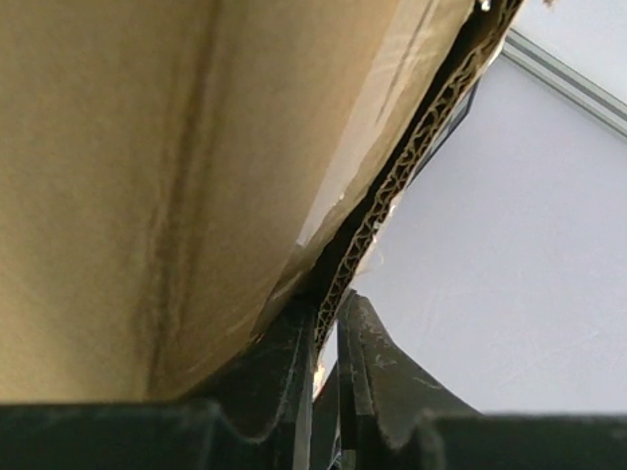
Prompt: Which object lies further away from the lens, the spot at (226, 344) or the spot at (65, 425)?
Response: the spot at (226, 344)

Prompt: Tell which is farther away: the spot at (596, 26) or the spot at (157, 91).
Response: the spot at (596, 26)

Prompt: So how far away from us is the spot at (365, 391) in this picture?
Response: 8.2 centimetres

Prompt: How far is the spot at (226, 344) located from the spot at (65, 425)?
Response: 7.6 centimetres

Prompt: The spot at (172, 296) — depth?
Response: 8.6 centimetres

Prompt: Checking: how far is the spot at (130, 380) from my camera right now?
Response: 10.4 centimetres

